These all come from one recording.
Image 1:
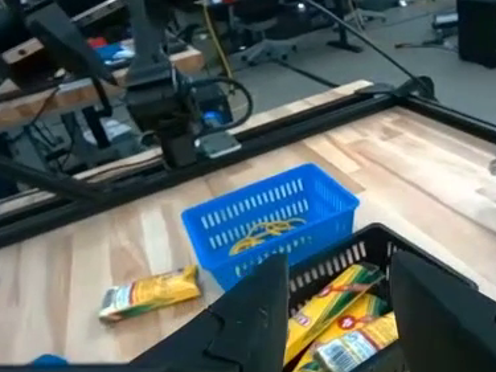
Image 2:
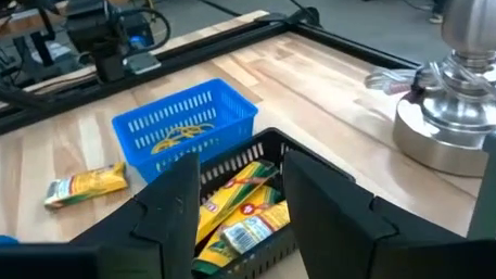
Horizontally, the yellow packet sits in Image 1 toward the left.
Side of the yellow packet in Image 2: left.
